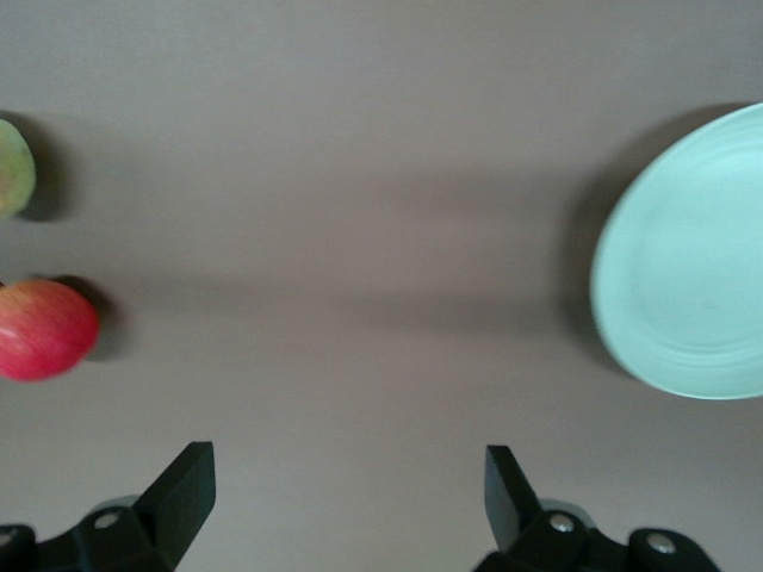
the green plate seen at <698, 261> L-R distance from jaws: right by 248 millimeters
the apple seen at <42, 328> left or right of hand: left
the apple seen at <42, 328> up/down from approach axis (gripper frame): up by 12 millimeters
end effector to the green plate seen at <698, 261> axial: 185 millimeters
